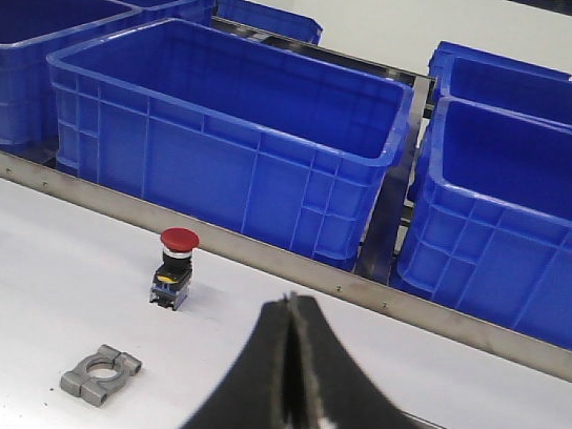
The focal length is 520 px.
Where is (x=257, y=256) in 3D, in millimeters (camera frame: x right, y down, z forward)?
(-36, 51, 639)

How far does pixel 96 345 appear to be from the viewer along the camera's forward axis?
18.30 inches

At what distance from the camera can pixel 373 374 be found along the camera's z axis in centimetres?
51.9

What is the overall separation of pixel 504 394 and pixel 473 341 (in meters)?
0.074

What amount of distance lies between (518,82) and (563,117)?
4.34 inches

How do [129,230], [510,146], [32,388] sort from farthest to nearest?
1. [510,146]
2. [129,230]
3. [32,388]

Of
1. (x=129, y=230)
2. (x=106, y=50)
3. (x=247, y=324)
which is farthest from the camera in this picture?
(x=106, y=50)

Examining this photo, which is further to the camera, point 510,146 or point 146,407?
point 510,146

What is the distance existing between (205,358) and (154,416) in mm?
81

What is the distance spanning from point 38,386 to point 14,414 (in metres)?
0.031

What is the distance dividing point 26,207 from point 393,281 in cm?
46.0

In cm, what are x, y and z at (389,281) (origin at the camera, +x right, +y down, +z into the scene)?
(12.5, 8.0, 63.1)

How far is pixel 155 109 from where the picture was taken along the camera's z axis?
0.595m

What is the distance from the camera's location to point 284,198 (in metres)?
0.602

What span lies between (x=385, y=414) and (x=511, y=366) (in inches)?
22.96

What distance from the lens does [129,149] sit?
63.6cm

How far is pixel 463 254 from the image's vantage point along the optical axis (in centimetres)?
57.0

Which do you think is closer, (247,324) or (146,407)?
(146,407)

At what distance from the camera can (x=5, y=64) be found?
0.628 meters

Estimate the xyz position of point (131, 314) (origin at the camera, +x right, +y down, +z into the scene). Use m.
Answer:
(-0.151, 0.098, 0.512)

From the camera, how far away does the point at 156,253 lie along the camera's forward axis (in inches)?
24.38

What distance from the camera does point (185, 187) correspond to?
640 mm
